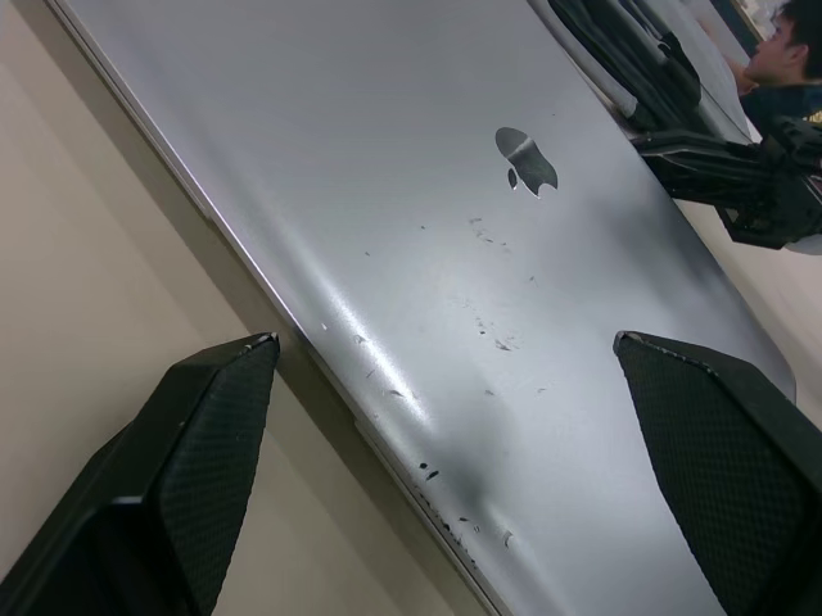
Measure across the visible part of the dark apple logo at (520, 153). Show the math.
True size ~ 2.3 cm
Endpoints: (507, 128), (539, 191)
Size in the image = sqrt((539 - 507)**2 + (191 - 128)**2) = 71 px
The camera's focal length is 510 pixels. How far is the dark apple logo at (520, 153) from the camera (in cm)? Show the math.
Distance from the camera = focal length * true size / size in the image = 510 * 2.3 / 71 = 16.5 cm
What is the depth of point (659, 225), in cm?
21.0
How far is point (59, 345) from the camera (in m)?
0.08
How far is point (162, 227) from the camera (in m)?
0.10
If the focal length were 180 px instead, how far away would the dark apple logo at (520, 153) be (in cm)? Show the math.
Distance from the camera = focal length * true size / size in the image = 180 * 2.3 / 71 = 5.8 cm
